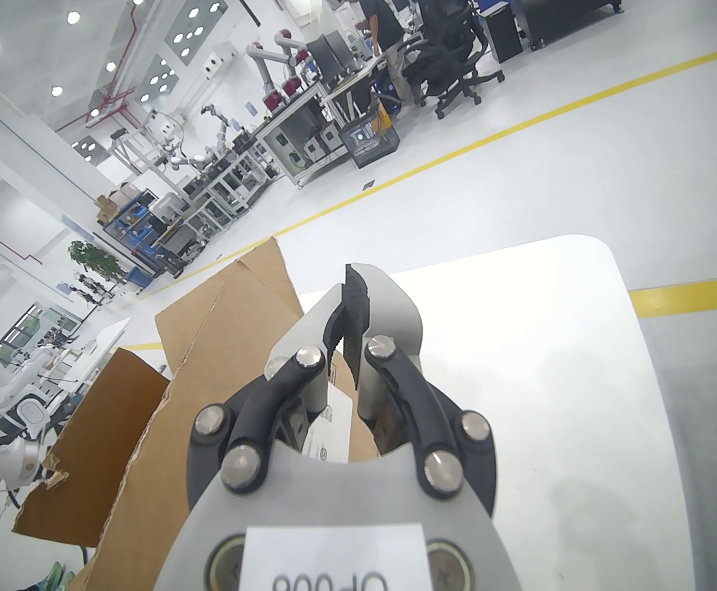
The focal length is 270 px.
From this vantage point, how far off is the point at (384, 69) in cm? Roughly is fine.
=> 265 centimeters
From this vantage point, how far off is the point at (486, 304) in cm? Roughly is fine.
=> 38 centimeters
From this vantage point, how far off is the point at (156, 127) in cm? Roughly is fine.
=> 494 centimeters
